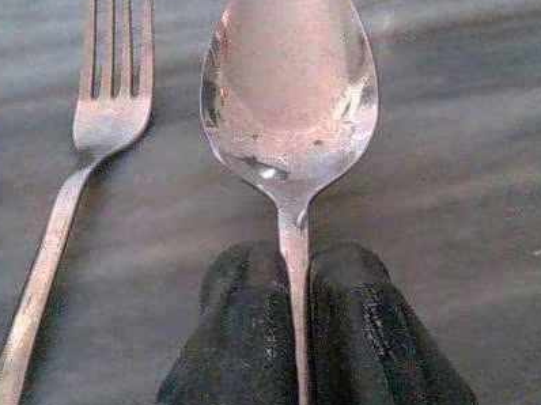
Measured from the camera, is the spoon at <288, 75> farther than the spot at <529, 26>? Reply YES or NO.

NO.

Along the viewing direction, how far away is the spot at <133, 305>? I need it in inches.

I'd say 4.3 in.

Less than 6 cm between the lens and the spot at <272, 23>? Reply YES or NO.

NO.

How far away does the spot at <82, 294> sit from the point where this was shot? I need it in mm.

Its depth is about 112 mm.

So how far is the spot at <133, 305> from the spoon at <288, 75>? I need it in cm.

Just about 6.0 cm.

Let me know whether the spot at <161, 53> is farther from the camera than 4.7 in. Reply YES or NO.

YES.

